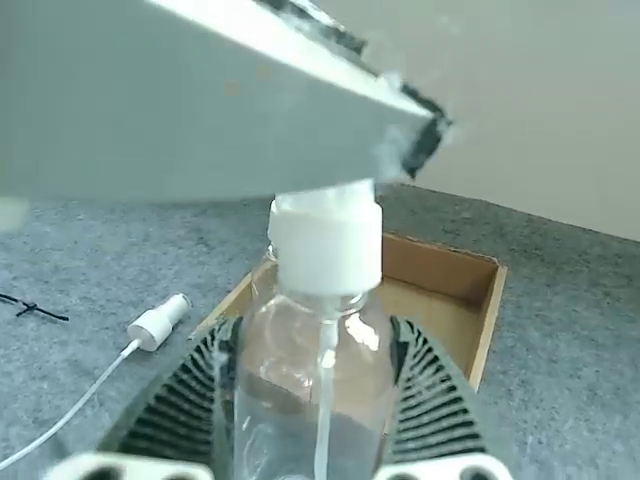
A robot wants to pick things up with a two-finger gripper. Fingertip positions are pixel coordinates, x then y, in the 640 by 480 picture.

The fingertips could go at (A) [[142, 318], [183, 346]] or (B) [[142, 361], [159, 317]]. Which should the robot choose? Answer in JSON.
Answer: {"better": "A", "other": "finger_hits_object"}

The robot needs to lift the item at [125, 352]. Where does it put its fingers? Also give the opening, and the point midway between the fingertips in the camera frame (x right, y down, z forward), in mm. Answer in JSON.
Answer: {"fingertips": [[111, 330], [220, 304]], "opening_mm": 72, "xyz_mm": [-114, 53, 315]}

